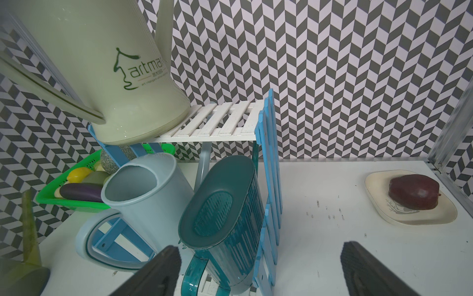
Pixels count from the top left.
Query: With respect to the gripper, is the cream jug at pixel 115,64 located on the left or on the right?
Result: left
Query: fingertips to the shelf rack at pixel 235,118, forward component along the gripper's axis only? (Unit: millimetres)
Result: 147 mm
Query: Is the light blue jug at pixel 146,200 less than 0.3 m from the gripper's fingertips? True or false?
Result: true
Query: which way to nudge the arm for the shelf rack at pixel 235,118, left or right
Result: left
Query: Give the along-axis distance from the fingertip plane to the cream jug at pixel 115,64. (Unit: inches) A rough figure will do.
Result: 5 in
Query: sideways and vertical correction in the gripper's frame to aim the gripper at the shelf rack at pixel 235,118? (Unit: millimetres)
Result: left by 12 mm; up by 28 mm
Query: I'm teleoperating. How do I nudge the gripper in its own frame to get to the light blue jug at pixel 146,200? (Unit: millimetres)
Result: left by 131 mm; down by 63 mm; forward by 106 mm
